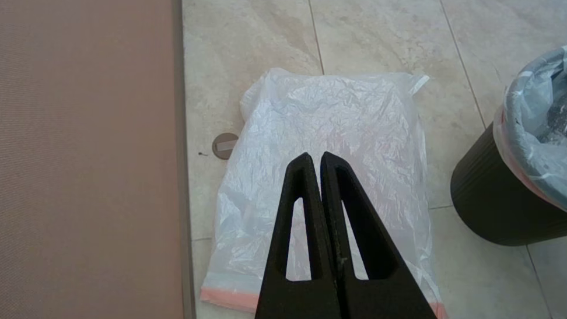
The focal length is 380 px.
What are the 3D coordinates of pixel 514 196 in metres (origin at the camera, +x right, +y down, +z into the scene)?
(0.313, 0.051, 0.506)

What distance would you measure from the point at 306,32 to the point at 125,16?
0.442 meters

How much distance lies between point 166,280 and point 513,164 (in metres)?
0.466

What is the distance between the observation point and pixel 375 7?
90.8cm

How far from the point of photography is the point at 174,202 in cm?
61.1

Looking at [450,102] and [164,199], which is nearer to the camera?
[164,199]

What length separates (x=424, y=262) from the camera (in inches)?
22.85

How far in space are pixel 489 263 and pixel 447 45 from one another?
1.576ft

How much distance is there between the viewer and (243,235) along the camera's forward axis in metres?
0.597

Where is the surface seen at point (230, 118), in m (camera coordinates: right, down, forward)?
(-0.108, -0.083, 0.778)

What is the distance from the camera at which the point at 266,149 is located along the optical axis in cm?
64.3

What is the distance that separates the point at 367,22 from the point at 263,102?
38.1 centimetres

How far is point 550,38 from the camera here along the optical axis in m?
0.858

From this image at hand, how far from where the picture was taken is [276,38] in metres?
0.874

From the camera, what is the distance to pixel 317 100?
68.4 cm

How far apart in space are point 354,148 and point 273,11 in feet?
1.434

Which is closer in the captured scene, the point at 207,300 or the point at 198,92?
the point at 207,300

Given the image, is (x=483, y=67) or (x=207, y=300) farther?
(x=483, y=67)

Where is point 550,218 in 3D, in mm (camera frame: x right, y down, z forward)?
(340, 76, 473)

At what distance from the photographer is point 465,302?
25.26 inches

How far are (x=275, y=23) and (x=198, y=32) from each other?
0.176 m
